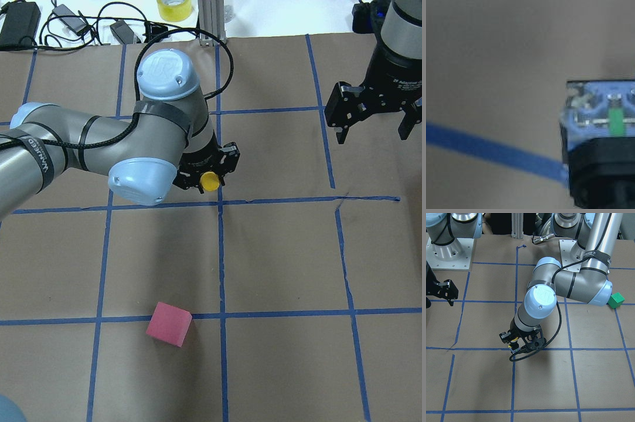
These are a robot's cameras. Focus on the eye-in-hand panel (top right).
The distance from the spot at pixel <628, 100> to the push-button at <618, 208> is 0.039 m.
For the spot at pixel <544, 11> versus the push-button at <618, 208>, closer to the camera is the push-button at <618, 208>.
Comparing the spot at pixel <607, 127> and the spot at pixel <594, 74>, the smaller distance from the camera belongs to the spot at pixel <607, 127>.
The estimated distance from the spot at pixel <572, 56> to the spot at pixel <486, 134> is 0.052 m.
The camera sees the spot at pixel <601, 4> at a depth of 0.212 m.
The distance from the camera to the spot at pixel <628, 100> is 0.157 m.
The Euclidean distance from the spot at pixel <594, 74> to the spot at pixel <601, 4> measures 0.030 m.
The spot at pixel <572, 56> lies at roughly 0.215 m from the camera.
